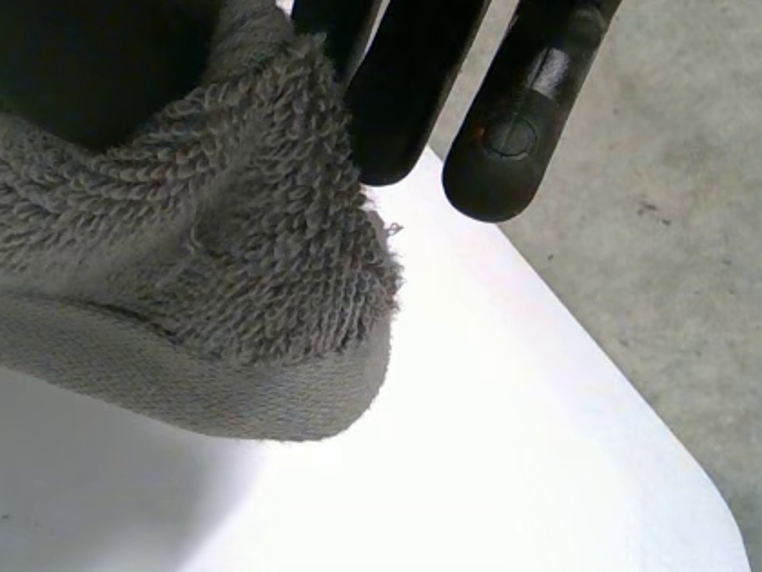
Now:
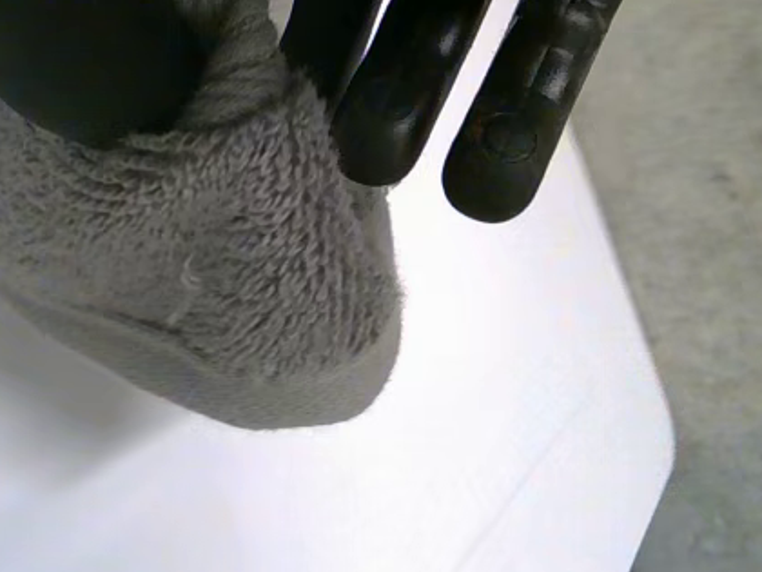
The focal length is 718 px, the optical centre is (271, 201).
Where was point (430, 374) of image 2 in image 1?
[496, 552]
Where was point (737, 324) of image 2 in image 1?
[728, 350]
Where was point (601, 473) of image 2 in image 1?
out of view
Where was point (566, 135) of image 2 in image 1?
hidden
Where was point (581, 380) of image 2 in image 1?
[624, 475]
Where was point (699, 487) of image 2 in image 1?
out of view
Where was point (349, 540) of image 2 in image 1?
out of view
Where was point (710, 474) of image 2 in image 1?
out of view
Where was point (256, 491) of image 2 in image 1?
out of view
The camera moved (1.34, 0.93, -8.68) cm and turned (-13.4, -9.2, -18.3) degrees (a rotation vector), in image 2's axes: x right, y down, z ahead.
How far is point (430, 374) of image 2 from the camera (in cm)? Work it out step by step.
Same point in image 1: (496, 552)
Lens distortion: small
With the camera's turn undone = (496, 552) rotated by (13.4, 9.2, 18.3) degrees = (507, 443)
Disparity in x = 507 - 430 = 77 px
Pixels from centre = 507 - 271 = 236 px
Depth = (focal length * move right - pixels from centre * move ahead) / disparity = (718 * 1.34 - 236 * (-8.68)) / 77 = (962.12 - (-2048.48)) / 77 = 3010.6 / 77 = 39.1 cm
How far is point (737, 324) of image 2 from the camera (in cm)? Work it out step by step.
Same point in image 1: (728, 350)
Lens distortion: small
With the camera's turn undone = (728, 350) rotated by (13.4, 9.2, 18.3) degrees = (829, 353)
Disparity in x = 829 - 737 = 92 px
Pixels from centre = 829 - 271 = 558 px
Depth = (focal length * move right - pixels from centre * move ahead) / disparity = (718 * 1.34 - 558 * (-8.68)) / 92 = (962.12 - (-4843.44)) / 92 = 5805.56 / 92 = 63.1 cm
